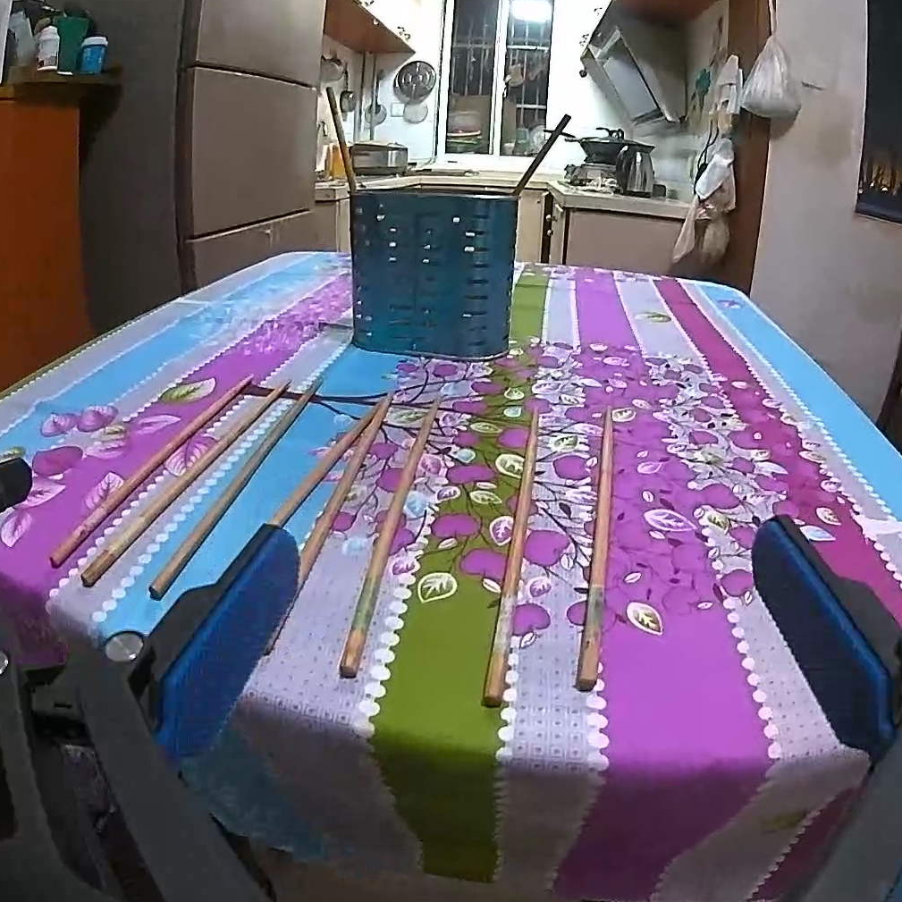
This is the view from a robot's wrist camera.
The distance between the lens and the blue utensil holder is 44.2 cm.
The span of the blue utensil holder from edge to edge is 14.1 cm.
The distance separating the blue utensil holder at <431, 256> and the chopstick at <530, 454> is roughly 20.3 cm.
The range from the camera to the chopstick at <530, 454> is 32.8 cm.
